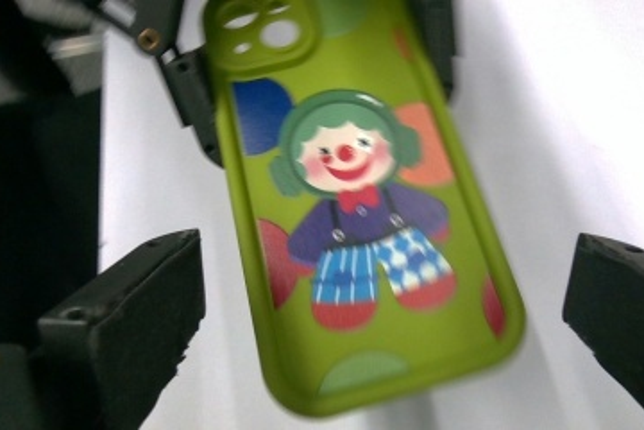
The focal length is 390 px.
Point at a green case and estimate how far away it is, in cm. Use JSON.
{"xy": [389, 309], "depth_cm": 10.9}
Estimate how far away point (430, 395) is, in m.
0.16
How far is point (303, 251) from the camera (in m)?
0.11
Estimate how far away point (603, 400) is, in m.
0.16
